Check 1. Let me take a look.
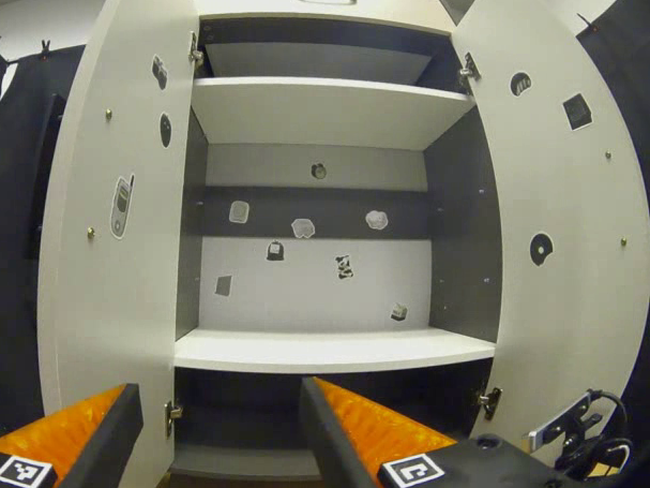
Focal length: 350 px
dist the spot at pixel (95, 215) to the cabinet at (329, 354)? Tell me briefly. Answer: My estimate is 420 millimetres.
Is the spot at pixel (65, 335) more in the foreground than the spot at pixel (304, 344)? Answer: Yes
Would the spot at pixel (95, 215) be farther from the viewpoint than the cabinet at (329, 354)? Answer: No
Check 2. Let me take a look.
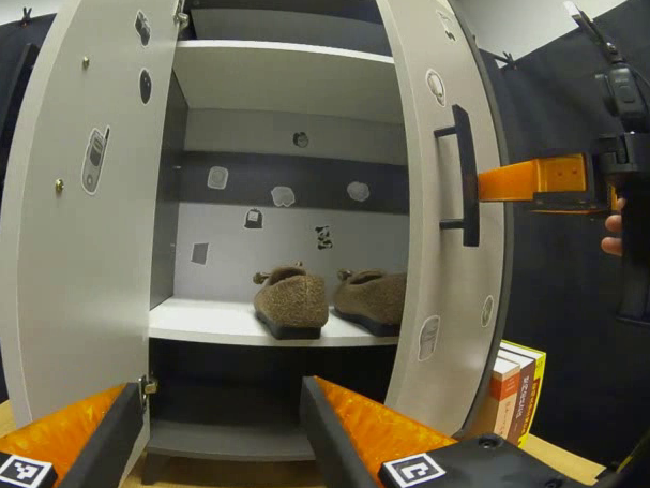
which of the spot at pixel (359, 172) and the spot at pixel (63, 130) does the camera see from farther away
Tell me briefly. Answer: The spot at pixel (359, 172) is farther.
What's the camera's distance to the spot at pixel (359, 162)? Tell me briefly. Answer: The spot at pixel (359, 162) sits about 779 millimetres away.
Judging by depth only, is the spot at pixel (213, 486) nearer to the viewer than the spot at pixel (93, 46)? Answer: No
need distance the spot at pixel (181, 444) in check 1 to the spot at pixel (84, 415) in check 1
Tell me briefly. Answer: Approximately 500 millimetres.
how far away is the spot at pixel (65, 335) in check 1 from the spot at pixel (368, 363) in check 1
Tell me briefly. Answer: Roughly 400 millimetres.
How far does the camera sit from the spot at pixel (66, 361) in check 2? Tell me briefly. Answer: That's 178 millimetres.
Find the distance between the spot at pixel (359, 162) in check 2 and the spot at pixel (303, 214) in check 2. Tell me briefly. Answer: The distance is about 195 millimetres.
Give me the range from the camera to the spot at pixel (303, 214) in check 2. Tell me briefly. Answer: Somewhere near 744 millimetres.
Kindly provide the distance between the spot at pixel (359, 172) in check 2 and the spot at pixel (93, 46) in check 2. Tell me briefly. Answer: About 651 millimetres, straight-line.
